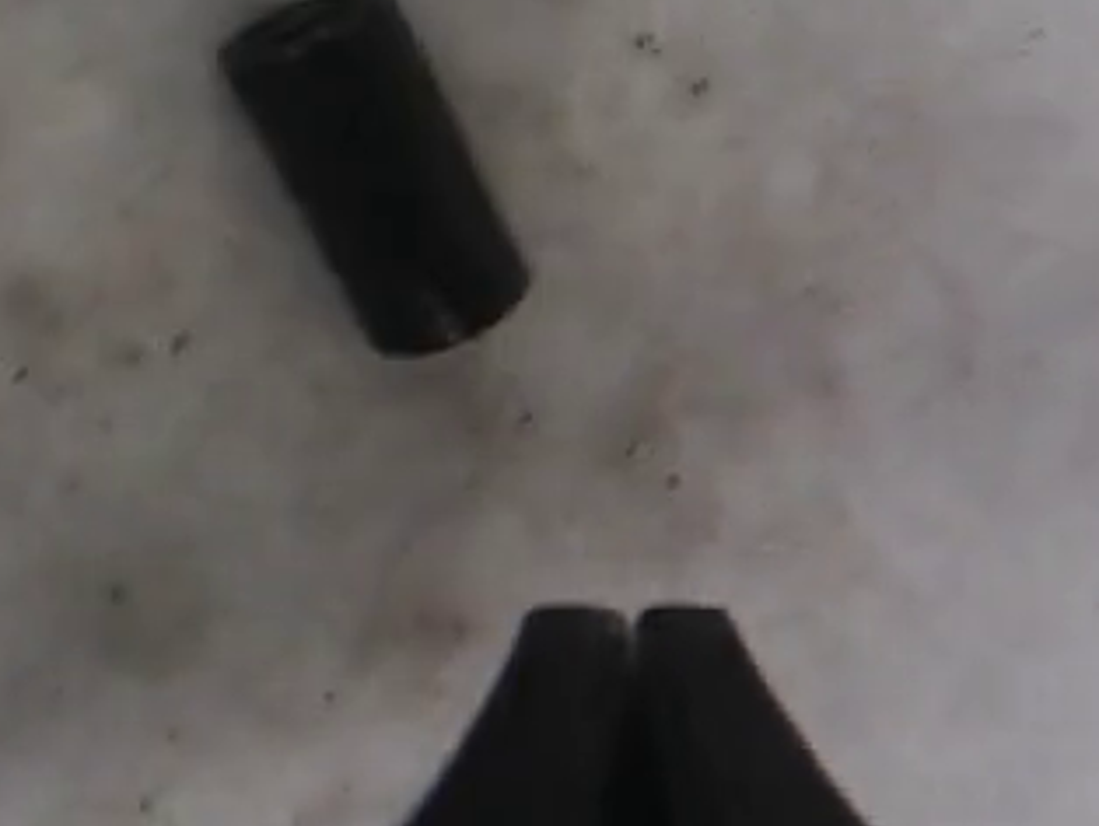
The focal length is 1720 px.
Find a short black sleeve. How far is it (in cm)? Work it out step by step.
Pixel: (372, 166)
Endpoints: (290, 2), (470, 338)
Size in the image = √((470 − 290)² + (338 − 2)²) = 381 px
True size ≈ 3.6 cm
Distance from the camera = focal length × true size / size in the image = 1720 × 3.6 / 381 = 16.3 cm
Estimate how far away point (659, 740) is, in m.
0.096
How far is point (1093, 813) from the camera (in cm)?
24.5
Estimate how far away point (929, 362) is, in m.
0.216
